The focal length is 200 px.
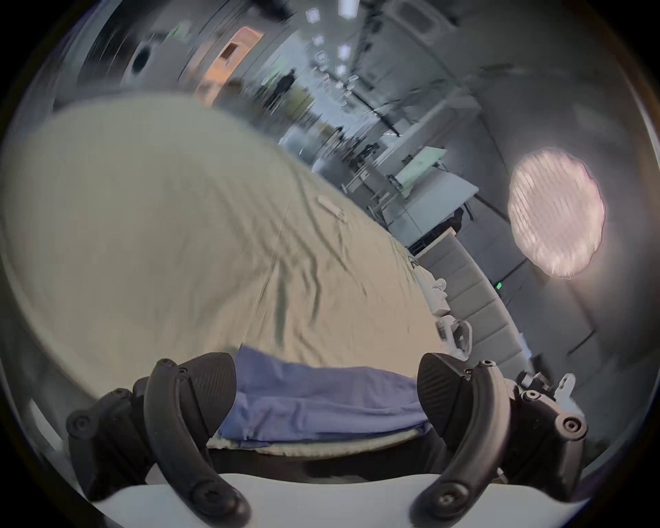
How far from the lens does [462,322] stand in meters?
0.835

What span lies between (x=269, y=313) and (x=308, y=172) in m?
0.841

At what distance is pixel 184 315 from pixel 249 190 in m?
0.362

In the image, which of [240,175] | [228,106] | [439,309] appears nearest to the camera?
[240,175]

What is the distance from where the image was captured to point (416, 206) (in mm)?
3535

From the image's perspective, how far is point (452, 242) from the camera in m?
1.238

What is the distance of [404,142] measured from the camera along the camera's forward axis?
485.9cm

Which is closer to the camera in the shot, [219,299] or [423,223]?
[219,299]

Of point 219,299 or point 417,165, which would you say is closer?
point 219,299

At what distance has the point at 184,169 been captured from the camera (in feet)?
1.051

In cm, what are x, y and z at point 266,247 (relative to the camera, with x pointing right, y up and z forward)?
(-12.4, 3.4, 36.7)

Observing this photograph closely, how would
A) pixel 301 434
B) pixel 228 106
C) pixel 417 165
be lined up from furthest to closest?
pixel 417 165
pixel 228 106
pixel 301 434

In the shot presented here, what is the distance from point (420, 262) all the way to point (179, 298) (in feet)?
4.935

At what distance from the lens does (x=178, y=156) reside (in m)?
0.326

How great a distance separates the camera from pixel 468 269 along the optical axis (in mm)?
1045

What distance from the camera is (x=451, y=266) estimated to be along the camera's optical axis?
1161mm

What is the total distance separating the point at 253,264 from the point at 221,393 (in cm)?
26.9

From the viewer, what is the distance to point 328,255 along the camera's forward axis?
524mm

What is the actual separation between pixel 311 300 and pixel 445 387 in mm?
313

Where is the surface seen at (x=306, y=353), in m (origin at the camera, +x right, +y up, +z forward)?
(-0.037, -0.137, 0.281)

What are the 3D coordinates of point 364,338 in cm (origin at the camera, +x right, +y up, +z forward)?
(7.7, -16.4, 41.3)

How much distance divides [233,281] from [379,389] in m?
0.339

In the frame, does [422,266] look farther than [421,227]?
No
